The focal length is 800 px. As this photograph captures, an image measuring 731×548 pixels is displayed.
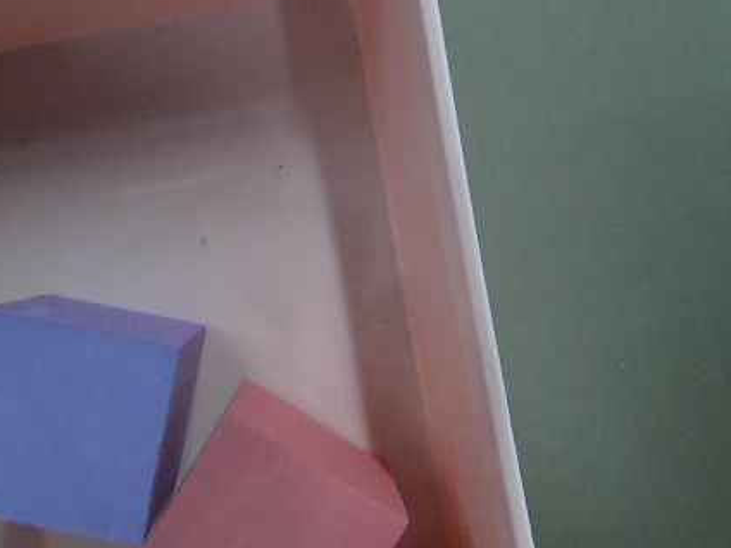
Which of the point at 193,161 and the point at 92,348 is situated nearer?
the point at 92,348

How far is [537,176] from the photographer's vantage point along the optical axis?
0.302m

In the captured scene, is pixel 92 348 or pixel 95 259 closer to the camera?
pixel 92 348

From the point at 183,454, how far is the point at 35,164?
0.401 ft

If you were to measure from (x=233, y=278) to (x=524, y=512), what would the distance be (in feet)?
0.461

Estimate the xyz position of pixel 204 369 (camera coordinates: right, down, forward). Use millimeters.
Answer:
(-60, 36, 295)

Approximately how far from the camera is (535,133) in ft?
0.990

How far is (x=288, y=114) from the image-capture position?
295 mm

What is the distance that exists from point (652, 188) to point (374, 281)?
0.108 m

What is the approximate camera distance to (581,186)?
0.996ft

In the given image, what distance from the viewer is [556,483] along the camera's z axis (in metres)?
0.305

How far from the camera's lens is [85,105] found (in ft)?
0.952

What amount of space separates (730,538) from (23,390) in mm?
256

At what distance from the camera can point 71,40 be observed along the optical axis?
29.0cm

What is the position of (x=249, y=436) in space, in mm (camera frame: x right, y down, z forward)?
(-35, 48, 236)

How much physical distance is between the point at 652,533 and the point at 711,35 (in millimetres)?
186

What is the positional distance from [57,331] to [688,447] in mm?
228

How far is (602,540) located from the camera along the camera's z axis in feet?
1.007

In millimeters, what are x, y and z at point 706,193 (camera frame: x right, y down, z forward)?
(125, -30, 306)

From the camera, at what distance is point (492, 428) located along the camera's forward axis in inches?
7.99

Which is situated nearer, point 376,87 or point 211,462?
point 211,462
